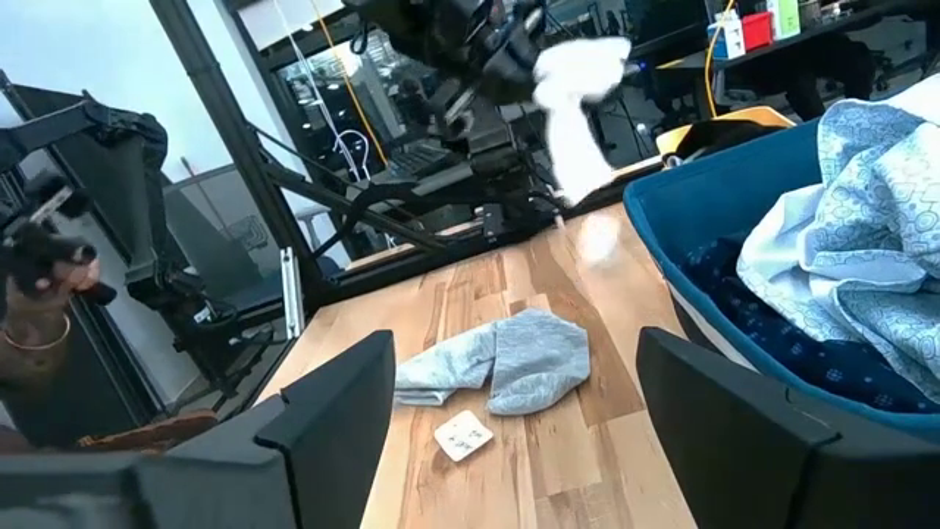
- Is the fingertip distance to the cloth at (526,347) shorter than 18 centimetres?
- no
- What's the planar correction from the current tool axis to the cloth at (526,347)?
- 2.8 centimetres right, 16.0 centimetres down
